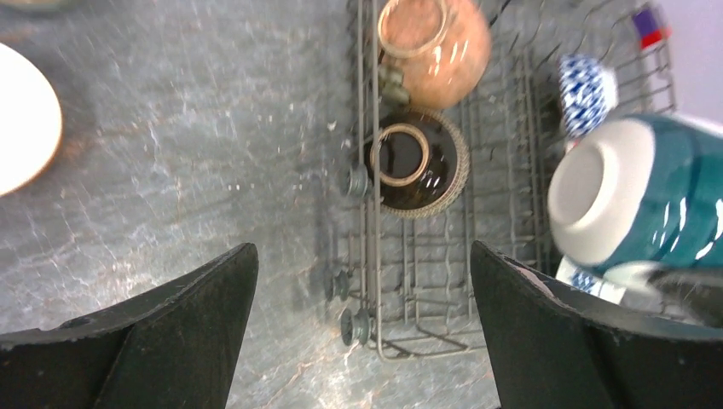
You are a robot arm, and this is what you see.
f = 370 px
Measured at the fingertips, my distance to the rack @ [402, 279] is 268 mm.
